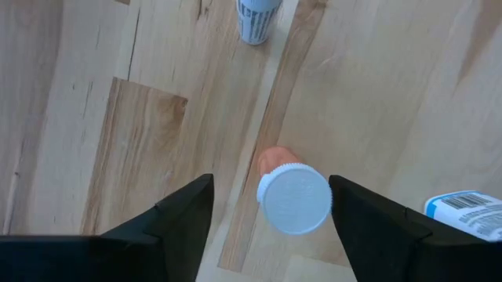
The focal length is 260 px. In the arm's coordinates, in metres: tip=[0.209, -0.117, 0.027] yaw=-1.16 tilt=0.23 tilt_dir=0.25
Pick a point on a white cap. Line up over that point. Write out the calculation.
White cap: pixel (293, 196)
Where the gripper would land: (276, 187)
Error right in the picture ~ 0.003 m
Error up in the picture ~ 0.003 m
Picture right, in the arm's axes = (cos(yaw), sin(yaw)) = (cos(-1.16), sin(-1.16)) = (0.399, -0.917)
Picture up, in the arm's axes = (-sin(yaw), cos(yaw)) = (0.917, 0.399)
Move = error right * picture right + error up * picture up = 0.003 * (0.399, -0.917) + 0.003 * (0.917, 0.399) = (0.004, -0.002) m
New position = tip + move = (0.209, -0.117) + (0.004, -0.002) = (0.213, -0.119) m
Distance to move = sqrt(0.004**2 + (-0.002)**2) = 0.004 m
Lined up before moving (within 0.02 m)? 0.004 < 0.02, so yes
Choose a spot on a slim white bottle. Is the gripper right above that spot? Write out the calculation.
Slim white bottle: pixel (256, 19)
Where the gripper would land: (276, 187)
Error right in the picture ~ -0.008 m
Error up in the picture ~ 0.069 m
Picture right, in the arm's axes = (cos(yaw), sin(yaw)) = (cos(-1.16), sin(-1.16)) = (0.399, -0.917)
Picture up, in the arm's axes = (-sin(yaw), cos(yaw)) = (0.917, 0.399)
Move = error right * picture right + error up * picture up = -0.008 * (0.399, -0.917) + 0.069 * (0.917, 0.399) = (0.060, 0.035) m
New position = tip + move = (0.209, -0.117) + (0.060, 0.035) = (0.269, -0.082) m
Distance to move = sqrt(0.060**2 + 0.035**2) = 0.069 m
Lined up (within 0.02 m)? 0.069 >= 0.02, so no
